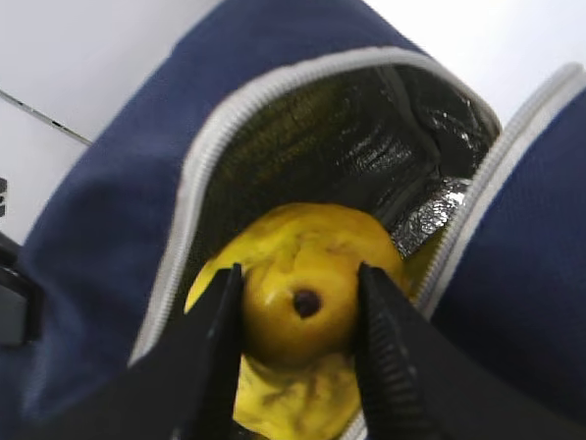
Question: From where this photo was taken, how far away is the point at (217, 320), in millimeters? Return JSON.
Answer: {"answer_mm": 91}

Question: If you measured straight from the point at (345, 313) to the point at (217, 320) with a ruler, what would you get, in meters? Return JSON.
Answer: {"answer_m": 0.030}

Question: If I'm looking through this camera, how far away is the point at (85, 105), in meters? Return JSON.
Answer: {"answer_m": 0.933}

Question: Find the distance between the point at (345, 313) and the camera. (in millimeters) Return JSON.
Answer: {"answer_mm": 106}

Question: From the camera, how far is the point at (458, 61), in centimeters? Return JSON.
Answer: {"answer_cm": 40.2}

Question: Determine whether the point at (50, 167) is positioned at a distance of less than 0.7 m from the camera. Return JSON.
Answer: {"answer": false}

